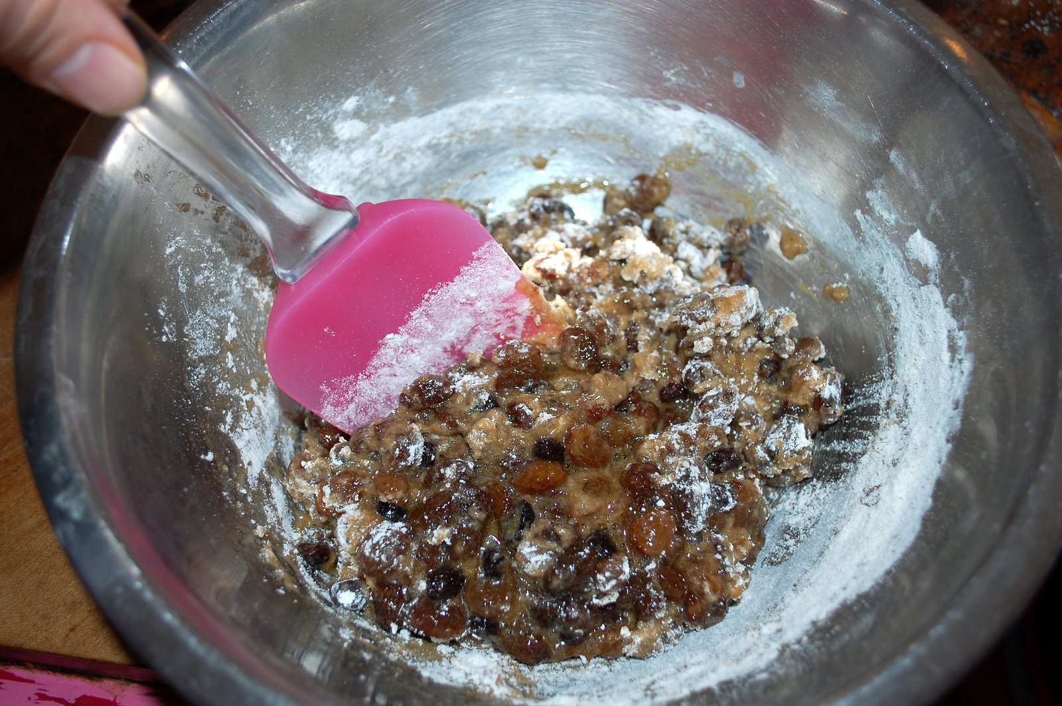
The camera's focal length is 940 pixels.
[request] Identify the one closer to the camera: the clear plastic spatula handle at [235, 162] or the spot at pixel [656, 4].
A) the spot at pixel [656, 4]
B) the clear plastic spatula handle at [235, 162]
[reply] B)
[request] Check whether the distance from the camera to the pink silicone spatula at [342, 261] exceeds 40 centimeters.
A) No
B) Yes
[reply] A)
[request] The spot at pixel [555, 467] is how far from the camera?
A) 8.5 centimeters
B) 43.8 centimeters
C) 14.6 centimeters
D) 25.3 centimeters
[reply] D)
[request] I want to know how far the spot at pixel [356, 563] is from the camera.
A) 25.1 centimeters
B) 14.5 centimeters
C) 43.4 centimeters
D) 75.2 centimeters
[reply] A)
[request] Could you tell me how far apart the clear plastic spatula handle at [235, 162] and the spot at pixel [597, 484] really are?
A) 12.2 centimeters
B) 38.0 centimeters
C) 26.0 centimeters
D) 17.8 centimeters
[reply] A)
